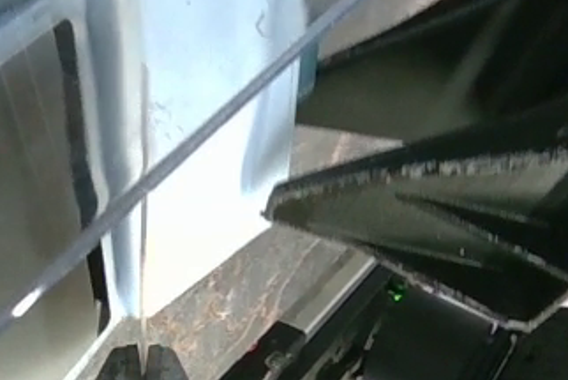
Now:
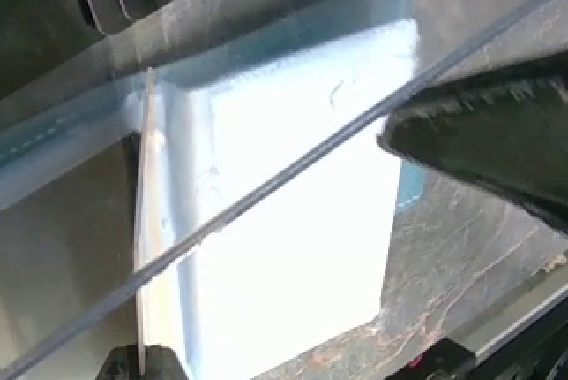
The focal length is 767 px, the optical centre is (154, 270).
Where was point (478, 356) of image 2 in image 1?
[307, 333]
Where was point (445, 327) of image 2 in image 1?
[281, 307]
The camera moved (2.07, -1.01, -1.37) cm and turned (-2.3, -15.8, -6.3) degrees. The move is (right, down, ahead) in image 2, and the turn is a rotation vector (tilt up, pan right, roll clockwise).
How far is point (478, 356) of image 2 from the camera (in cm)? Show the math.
Same point in image 1: (307, 333)
Lens distortion: small
Without the rotation = (307, 333) rotated by (2.3, 15.8, 6.3) degrees = (538, 337)
Shift in x = 538 - 478 = 60 px
Pixels from centre = 538 - 154 = 384 px
Depth = (focal length * move right - pixels from centre * move ahead) / shift = (767 * 2.07 - 384 * (-1.37)) / 60 = (1587.69 - (-526.08)) / 60 = 2113.77 / 60 = 35.2 cm
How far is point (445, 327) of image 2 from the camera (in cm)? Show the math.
Same point in image 1: (281, 307)
Lens distortion: small
Without the rotation = (281, 307) rotated by (2.3, 15.8, 6.3) degrees = (510, 305)
Shift in x = 510 - 445 = 65 px
Pixels from centre = 510 - 154 = 356 px
Depth = (focal length * move right - pixels from centre * move ahead) / shift = (767 * 2.07 - 356 * (-1.37)) / 65 = (1587.69 - (-487.72)) / 65 = 2075.41 / 65 = 31.9 cm
